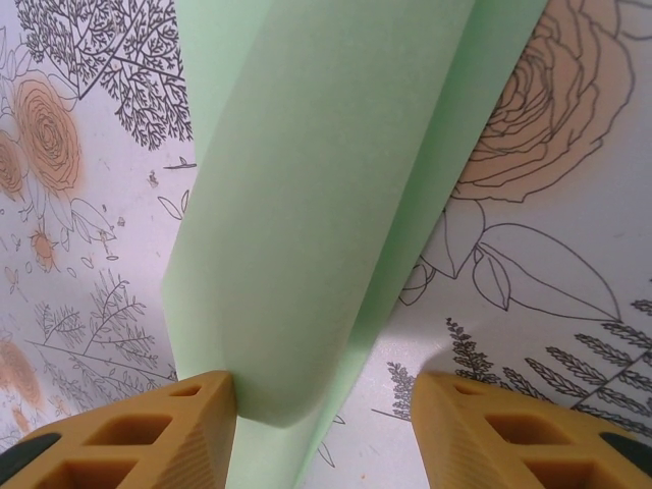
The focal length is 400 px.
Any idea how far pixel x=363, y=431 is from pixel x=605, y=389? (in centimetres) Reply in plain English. Taking depth into account, pixel x=363, y=431 and pixel x=605, y=389 are 6 cm apart.
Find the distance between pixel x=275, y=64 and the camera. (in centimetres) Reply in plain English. Looking through the camera, pixel x=275, y=64 is about 8 cm away.
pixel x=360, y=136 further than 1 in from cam yes
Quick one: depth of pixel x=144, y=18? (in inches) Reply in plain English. The distance from the camera to pixel x=144, y=18 is 4 in.
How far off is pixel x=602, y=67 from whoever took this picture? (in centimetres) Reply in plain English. Pixel x=602, y=67 has a depth from the camera of 6 cm.
